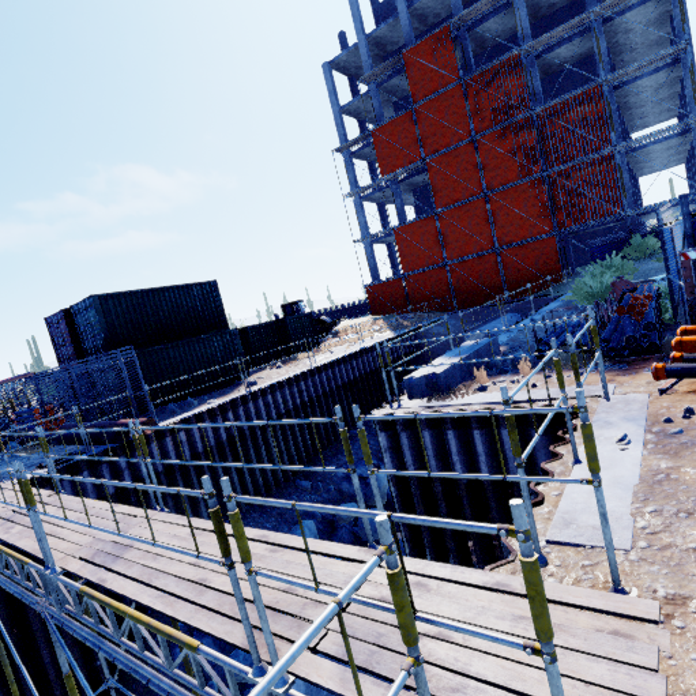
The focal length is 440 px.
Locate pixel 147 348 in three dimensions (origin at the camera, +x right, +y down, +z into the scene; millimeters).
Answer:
(-8775, 15, 18941)

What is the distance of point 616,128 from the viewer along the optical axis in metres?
28.1

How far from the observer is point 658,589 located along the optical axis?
2875 mm

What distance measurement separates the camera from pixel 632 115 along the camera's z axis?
3443 cm

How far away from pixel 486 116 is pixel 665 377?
2963 cm

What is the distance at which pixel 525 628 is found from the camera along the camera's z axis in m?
2.76

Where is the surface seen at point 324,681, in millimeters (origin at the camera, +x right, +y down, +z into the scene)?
(-150, 2109, 2732)

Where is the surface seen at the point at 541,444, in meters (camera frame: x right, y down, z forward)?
(3.13, 1.58, 7.10)

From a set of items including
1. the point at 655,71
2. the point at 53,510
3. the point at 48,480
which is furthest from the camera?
the point at 655,71

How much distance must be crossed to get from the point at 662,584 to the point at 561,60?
124 feet

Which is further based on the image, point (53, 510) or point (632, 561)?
point (53, 510)

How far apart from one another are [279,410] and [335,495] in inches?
159

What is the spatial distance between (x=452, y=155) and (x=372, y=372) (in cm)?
1900

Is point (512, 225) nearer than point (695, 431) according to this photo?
No

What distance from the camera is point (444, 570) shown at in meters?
3.52

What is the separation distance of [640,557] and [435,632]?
162cm

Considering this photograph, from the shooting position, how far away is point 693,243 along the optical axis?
22.5ft

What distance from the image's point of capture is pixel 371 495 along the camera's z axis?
55.6 ft

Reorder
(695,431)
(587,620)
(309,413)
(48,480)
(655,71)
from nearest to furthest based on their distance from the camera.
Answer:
(587,620) → (695,431) → (48,480) → (309,413) → (655,71)

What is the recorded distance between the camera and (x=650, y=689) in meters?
2.19

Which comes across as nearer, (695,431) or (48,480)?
(695,431)

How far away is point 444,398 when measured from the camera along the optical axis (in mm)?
8789

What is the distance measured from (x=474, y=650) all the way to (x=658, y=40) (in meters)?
43.3
